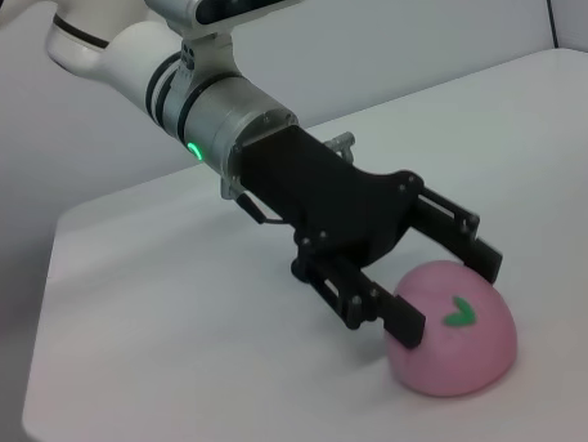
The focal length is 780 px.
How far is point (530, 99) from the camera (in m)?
0.77
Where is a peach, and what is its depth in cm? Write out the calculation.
Position in the image: (453, 333)
Opposite edges: (450, 262), (450, 397)
Size in the image = 397 - 262 = 135 px
True size: about 6.9 cm
Distance = focal length * true size / size in the image = 780 * 6.9 / 135 = 39.9 cm
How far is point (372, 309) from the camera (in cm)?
37.4
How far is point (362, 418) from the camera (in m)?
0.38
